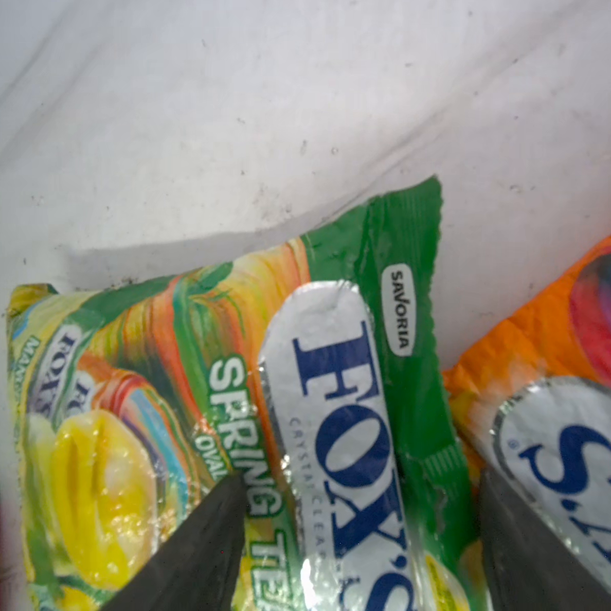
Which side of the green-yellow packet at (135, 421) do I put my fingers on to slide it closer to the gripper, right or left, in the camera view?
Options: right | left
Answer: left
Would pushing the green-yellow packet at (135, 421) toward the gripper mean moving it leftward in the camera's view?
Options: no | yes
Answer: no
